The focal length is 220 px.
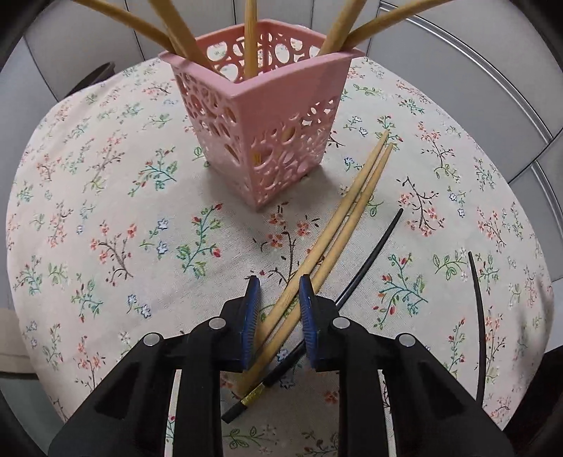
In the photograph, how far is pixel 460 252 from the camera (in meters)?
0.153

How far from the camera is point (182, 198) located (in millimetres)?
166

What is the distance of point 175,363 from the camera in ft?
0.224

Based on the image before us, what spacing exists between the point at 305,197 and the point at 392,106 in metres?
0.196

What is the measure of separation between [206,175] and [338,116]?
6.01 inches

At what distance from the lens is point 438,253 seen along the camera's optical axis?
153 millimetres

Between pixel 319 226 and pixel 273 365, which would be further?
pixel 319 226

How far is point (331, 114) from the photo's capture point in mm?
117

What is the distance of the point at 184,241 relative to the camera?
153 mm

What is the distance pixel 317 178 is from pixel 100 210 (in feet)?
0.693

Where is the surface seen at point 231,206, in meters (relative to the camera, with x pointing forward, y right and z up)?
(0.165, -0.039, 0.018)

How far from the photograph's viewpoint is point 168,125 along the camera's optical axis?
199mm

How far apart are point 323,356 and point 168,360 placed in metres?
0.062

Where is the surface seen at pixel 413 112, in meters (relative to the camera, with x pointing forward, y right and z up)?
(0.227, 0.183, 0.164)

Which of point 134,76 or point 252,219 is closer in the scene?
point 252,219

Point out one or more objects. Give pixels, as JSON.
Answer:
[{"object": "pink perforated plastic holder", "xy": [260, 116]}]

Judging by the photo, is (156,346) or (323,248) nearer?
(156,346)

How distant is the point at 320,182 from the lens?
0.577 ft
